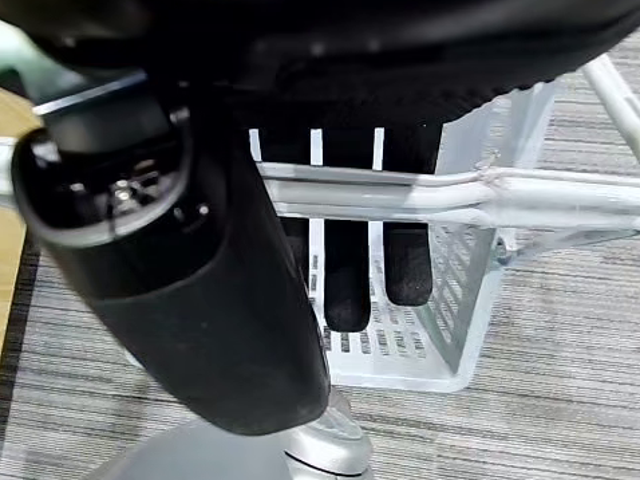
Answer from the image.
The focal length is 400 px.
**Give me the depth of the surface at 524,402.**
0.600 metres.

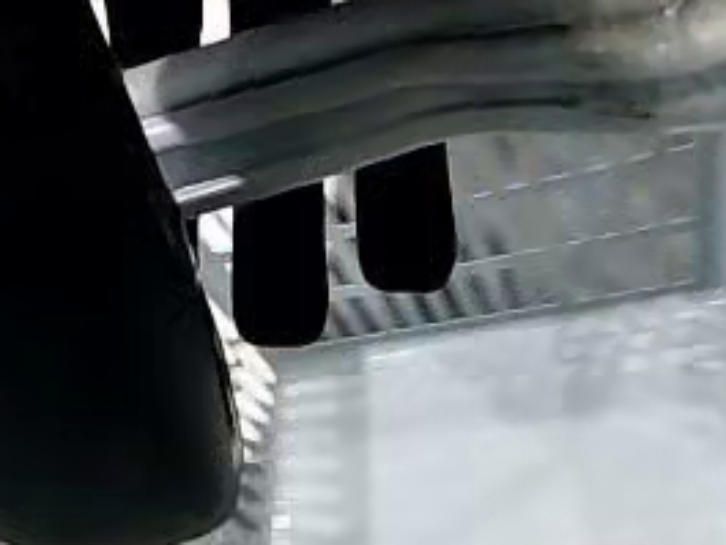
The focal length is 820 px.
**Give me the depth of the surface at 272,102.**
0.091 metres.

